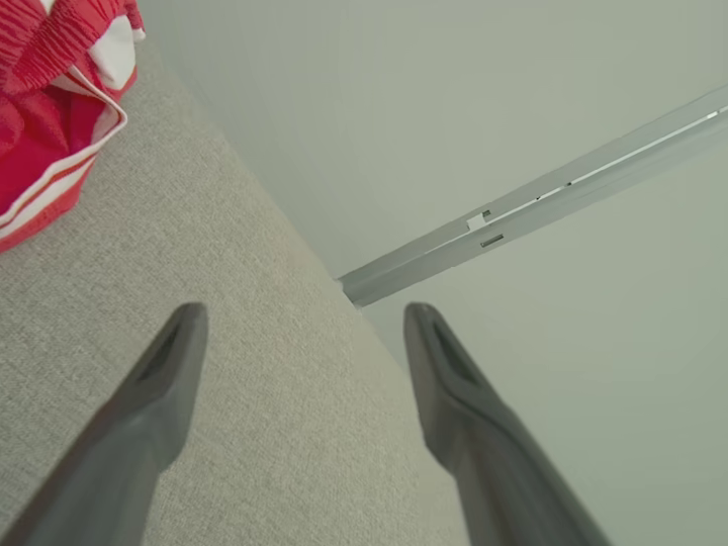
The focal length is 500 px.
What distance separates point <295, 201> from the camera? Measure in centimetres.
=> Roughly 77.9 centimetres.
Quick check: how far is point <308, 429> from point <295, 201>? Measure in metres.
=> Roughly 0.533 metres.
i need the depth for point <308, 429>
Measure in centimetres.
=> Roughly 29.4 centimetres.
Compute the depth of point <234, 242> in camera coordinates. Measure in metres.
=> Roughly 0.315 metres.
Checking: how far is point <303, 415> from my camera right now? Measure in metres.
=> Roughly 0.297 metres.
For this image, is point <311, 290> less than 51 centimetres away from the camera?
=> Yes.
